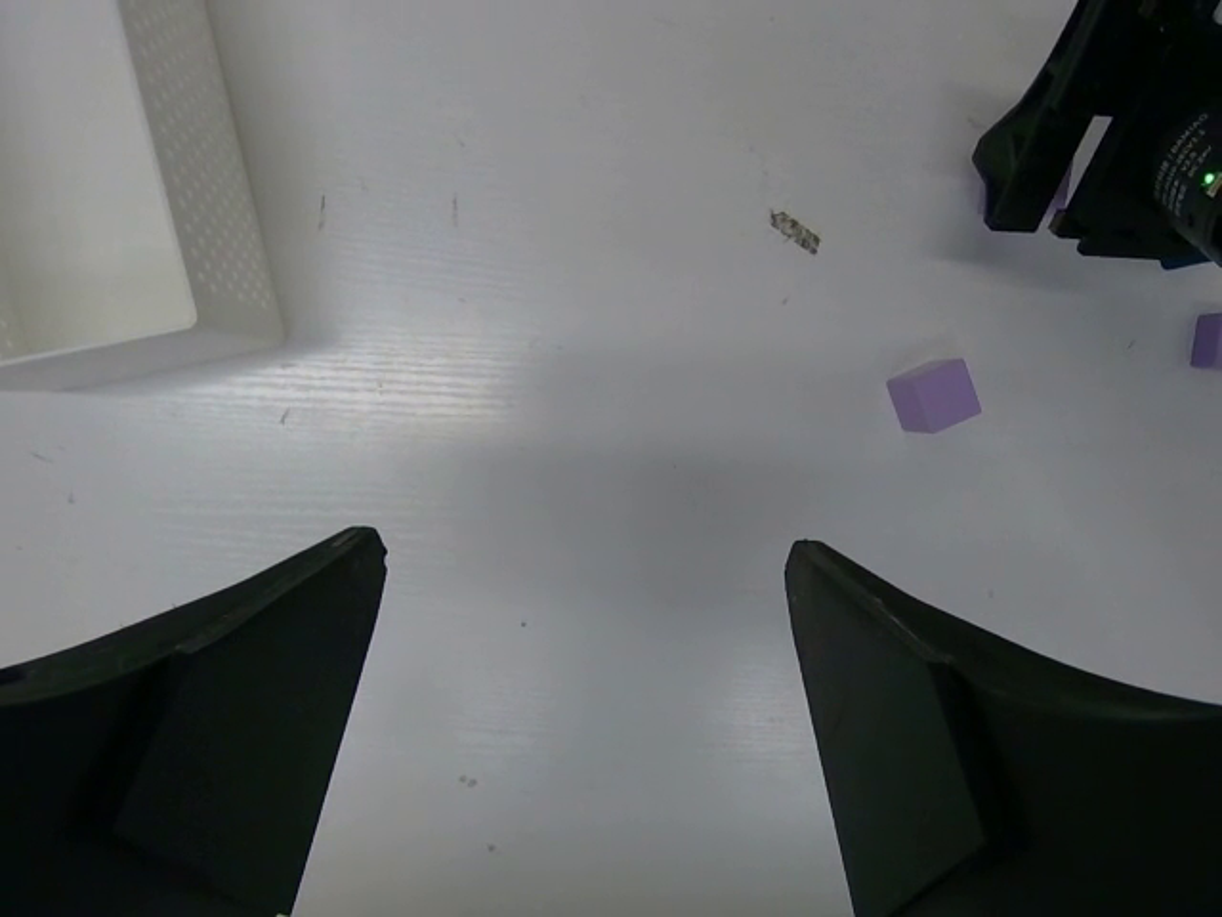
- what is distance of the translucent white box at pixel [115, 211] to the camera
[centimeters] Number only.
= 35.4
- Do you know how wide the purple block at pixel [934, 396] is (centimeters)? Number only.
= 4.1
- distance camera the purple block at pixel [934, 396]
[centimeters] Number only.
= 37.6
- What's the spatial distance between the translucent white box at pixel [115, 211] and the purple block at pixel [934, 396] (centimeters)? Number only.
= 40.9
